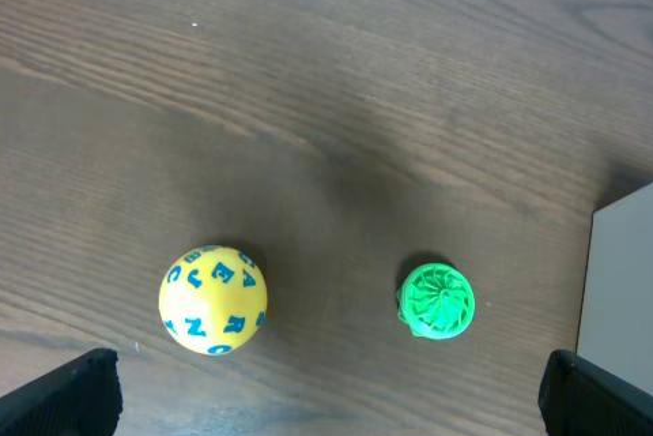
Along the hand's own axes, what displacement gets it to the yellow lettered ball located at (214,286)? 6.2 cm left, 7.3 cm down, 13.7 cm forward.
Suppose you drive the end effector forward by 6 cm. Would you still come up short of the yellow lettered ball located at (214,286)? Yes.
